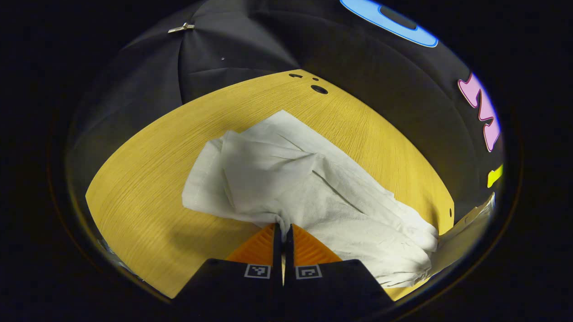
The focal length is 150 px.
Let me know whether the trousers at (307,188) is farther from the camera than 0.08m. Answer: yes
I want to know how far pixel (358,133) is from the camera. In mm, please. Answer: 292mm
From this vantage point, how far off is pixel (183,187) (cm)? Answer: 13.4cm
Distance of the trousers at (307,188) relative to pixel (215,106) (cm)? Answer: 22.6cm
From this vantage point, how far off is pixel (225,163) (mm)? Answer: 163mm
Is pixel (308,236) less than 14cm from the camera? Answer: yes
